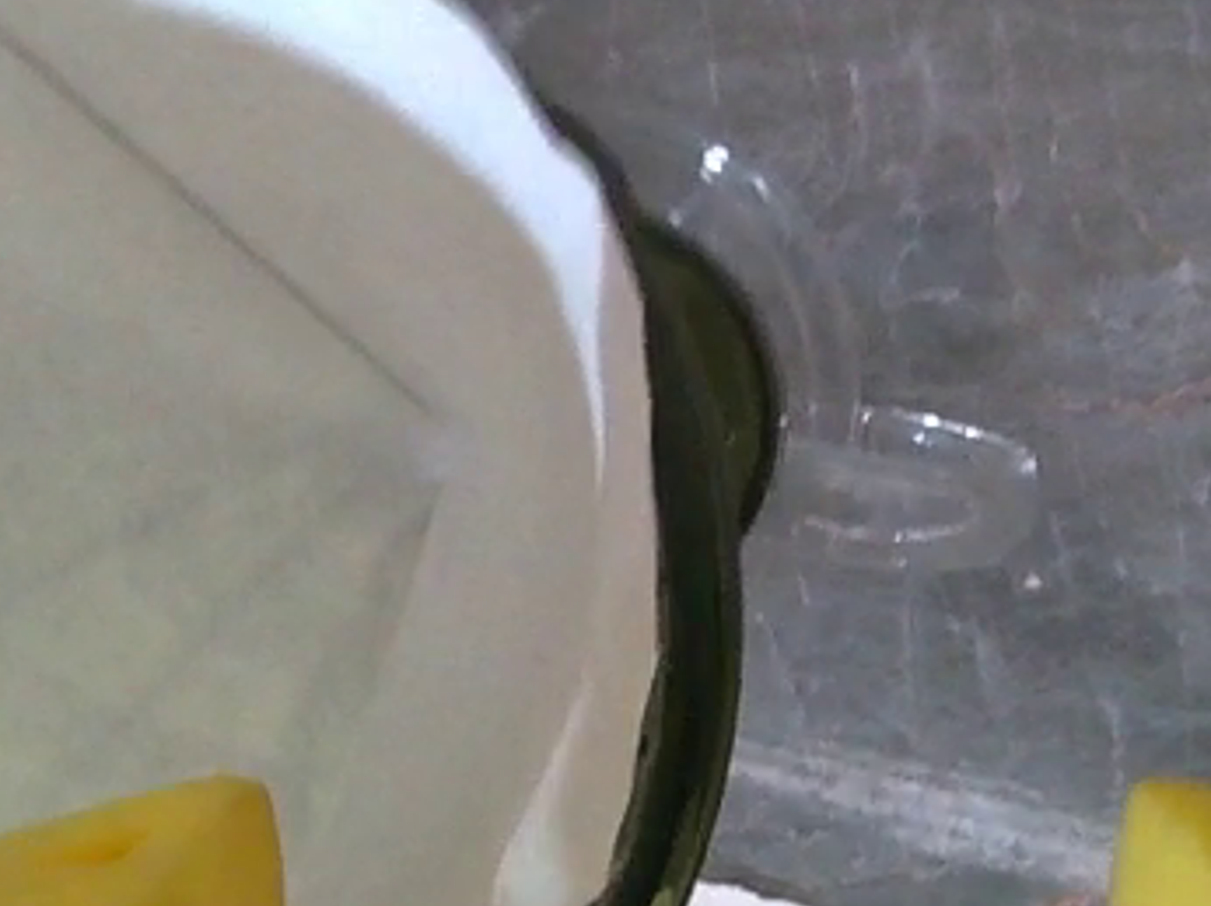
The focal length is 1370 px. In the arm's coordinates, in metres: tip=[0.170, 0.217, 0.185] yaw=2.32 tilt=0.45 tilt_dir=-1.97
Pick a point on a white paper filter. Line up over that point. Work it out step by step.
White paper filter: at (113, 309)
Going straight down, the gripper lands at: (869, 478)
Error right in the picture ≈ -0.061 m
Error up in the picture ≈ 0.035 m
Picture right, in the arm's axes = (cos(yaw), sin(yaw)) = (cos(2.32), sin(2.32)) = (-0.681, 0.732)
Picture up, in the arm's axes = (-sin(yaw), cos(yaw)) = (-0.732, -0.681)
Move = error right × picture right + error up × picture up = -0.061 × (-0.681, 0.732) + 0.035 × (-0.732, -0.681) = (0.016, -0.068) m
Goal = tip + move = (0.170, 0.217) + (0.016, -0.068) = (0.186, 0.149) m
Distance to move = √(0.016² + (-0.068)²) = 0.070 m
Lined up before the move (within 0.02 m)? 0.070 ≥ 0.02, so no
